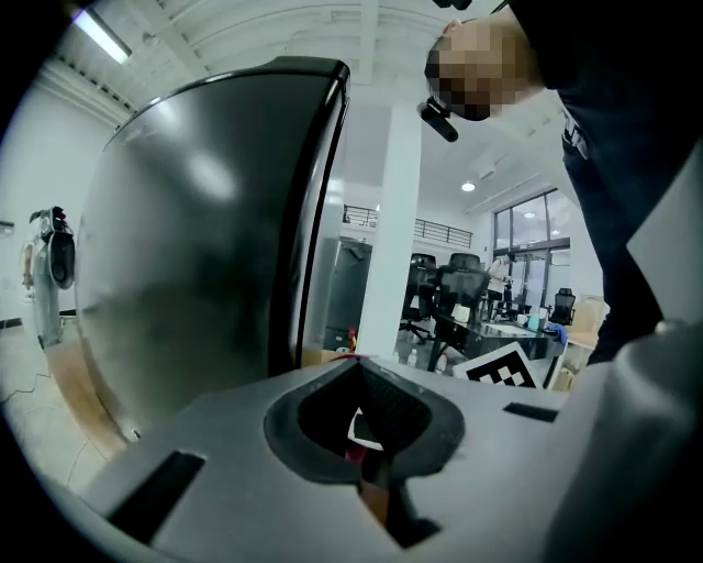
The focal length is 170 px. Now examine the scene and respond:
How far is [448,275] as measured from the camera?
1.701m

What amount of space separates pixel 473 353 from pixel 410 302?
1328 millimetres

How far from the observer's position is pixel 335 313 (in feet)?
4.567

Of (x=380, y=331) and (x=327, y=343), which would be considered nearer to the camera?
(x=380, y=331)

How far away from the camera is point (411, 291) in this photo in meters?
2.062

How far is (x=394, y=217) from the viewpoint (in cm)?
95.7

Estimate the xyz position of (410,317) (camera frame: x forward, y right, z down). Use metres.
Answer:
(2.112, 0.711, 0.519)

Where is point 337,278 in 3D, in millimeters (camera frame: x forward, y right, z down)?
(1410, -162, 5)

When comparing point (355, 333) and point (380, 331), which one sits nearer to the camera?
point (380, 331)

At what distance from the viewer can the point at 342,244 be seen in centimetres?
142.1

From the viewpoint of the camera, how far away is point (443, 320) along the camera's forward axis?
1.120 m

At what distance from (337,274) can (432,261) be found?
128.7 cm

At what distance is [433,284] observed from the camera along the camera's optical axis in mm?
2040

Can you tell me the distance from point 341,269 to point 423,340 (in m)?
1.606

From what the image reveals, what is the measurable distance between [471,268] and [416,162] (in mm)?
1171

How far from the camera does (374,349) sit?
984 mm
